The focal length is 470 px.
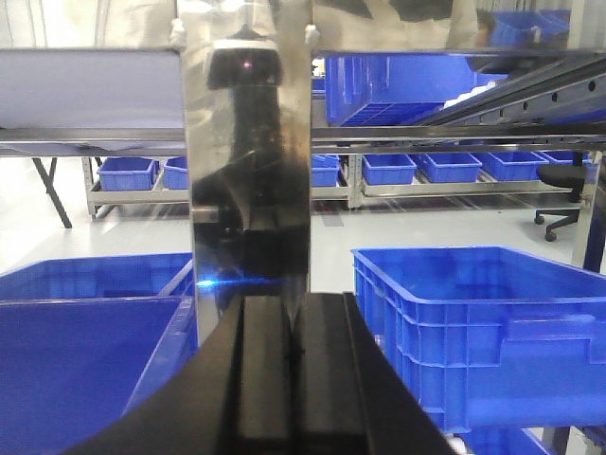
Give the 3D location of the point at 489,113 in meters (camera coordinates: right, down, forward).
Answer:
(0.252, -0.119, 0.601)

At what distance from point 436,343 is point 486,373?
0.066 metres

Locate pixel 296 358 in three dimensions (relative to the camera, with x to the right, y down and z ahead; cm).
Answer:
(0.1, 3.0, 9.2)

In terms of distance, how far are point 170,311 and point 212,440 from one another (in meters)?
0.453

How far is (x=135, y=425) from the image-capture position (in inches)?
2.67

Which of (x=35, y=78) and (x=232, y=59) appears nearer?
(x=232, y=59)

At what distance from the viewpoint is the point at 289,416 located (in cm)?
7.7

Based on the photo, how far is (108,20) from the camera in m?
0.141

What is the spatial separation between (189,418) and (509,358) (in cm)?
56.1

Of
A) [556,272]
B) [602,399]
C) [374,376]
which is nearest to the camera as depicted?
[374,376]

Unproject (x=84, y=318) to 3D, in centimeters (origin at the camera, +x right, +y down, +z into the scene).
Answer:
(-21.4, 11.5, 48.6)

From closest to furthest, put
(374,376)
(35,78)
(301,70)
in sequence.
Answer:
(374,376)
(301,70)
(35,78)

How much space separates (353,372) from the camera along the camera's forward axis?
85 mm

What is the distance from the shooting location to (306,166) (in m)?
0.156

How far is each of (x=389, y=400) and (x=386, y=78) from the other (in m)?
0.536

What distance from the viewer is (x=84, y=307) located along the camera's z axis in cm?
48.5

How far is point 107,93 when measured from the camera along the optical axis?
29.8 centimetres

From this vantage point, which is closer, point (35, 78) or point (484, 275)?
point (35, 78)

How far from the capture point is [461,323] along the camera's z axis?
539 millimetres

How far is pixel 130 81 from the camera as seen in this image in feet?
0.837

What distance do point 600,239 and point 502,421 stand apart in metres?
0.524

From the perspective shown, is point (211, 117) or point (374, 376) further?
point (211, 117)

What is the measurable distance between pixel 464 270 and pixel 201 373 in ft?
3.010
